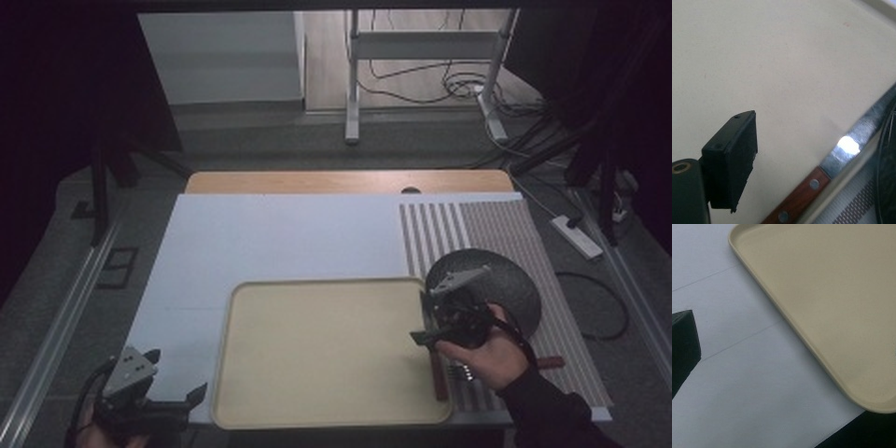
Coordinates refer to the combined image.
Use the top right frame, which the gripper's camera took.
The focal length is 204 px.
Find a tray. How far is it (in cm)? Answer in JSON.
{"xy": [700, 70], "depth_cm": 17.2}
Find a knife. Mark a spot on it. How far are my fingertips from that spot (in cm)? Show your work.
Where the fingertips would meet: at (820, 123), depth ≈ 11.2 cm
Knife: at (803, 191), depth ≈ 12.8 cm
Forward = object depth - fingertip depth = 12.8 - 11.2 = 1.6 cm
Right of the fingertips ≈ -0.9 cm
Down from the fingertips ≈ 4.4 cm
Distance = √(forward² + right² + down²) = √(1.6² + (-0.9)² + 4.4²) = 4.8 cm
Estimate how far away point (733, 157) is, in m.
0.07
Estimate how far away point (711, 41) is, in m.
0.18
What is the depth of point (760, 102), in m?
0.16
